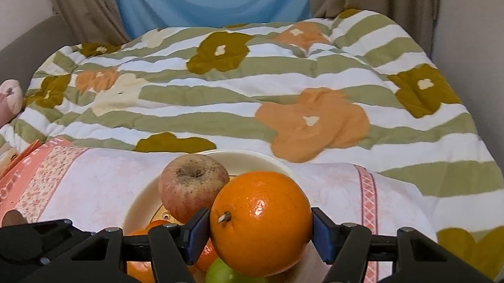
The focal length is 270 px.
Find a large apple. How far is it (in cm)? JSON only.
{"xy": [191, 180], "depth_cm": 23.2}
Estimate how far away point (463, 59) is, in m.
0.779
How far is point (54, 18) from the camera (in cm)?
113.6
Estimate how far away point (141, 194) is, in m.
0.273
